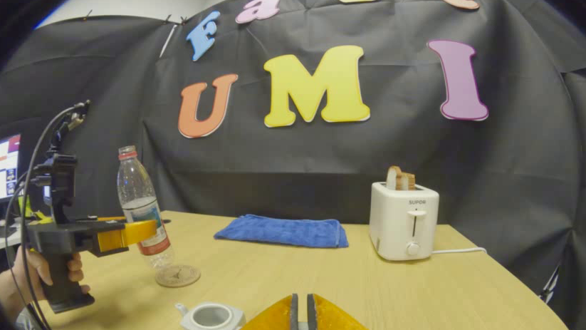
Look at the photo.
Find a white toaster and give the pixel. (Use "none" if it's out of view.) (404, 220)
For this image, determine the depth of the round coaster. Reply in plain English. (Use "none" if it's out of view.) The distance from the camera to the round coaster is 13.7 inches.
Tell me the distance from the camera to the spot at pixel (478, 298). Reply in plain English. The estimated depth of the spot at pixel (478, 298) from the camera is 8.0 inches.
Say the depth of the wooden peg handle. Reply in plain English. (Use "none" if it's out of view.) none
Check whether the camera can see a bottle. Yes
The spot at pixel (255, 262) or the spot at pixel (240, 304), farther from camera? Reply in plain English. Ranking the spot at pixel (255, 262) and the spot at pixel (240, 304) by depth, the farther comes out as the spot at pixel (255, 262).
